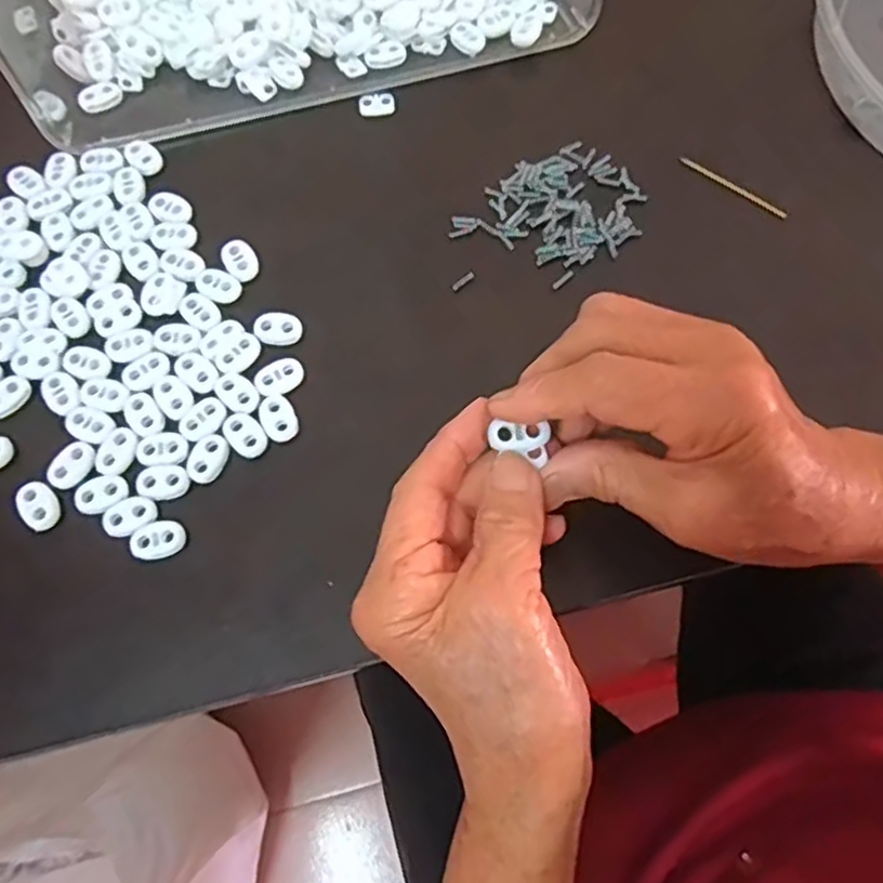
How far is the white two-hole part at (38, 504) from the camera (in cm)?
31.6
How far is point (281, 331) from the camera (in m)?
0.34
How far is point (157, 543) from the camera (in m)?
0.31
